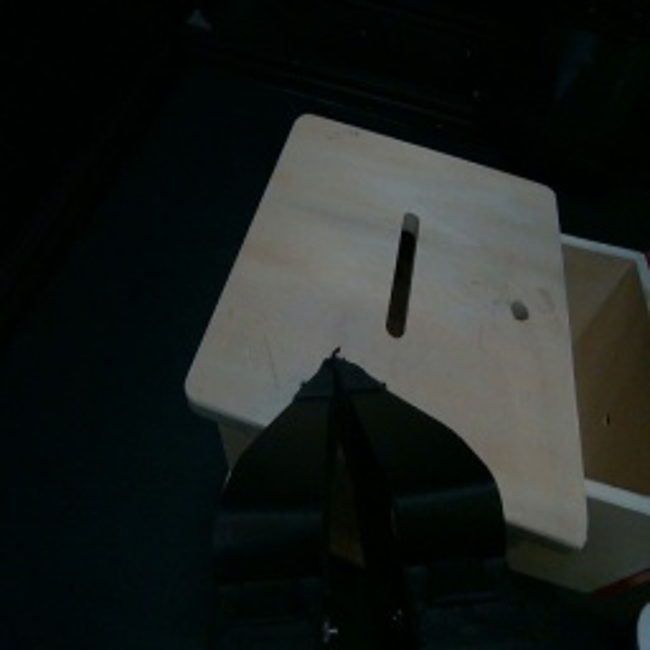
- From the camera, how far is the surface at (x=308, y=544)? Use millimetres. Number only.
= 70
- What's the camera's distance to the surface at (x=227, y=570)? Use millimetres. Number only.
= 70
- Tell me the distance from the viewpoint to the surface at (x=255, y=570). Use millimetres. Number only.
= 70
